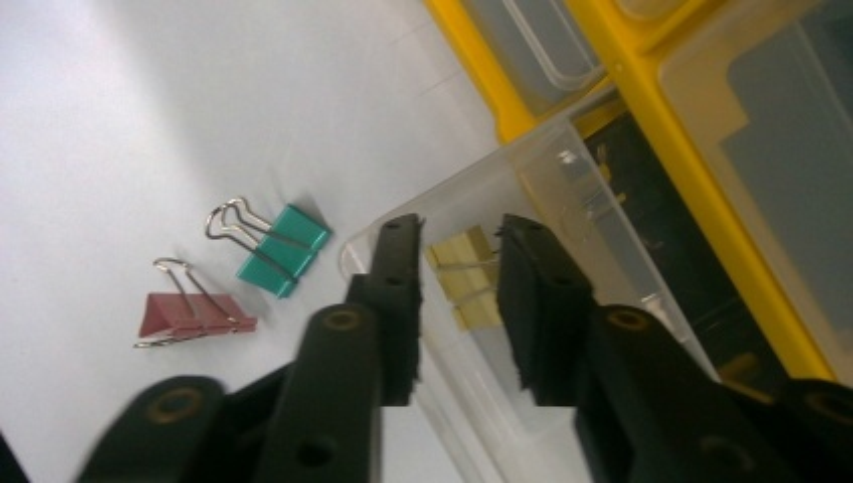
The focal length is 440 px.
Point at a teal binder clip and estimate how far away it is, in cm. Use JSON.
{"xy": [294, 236], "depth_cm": 21.2}
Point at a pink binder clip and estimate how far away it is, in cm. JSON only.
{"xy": [186, 316], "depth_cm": 18.7}
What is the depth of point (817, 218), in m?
0.108
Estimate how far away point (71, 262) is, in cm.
22.4
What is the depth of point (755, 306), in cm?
11.7
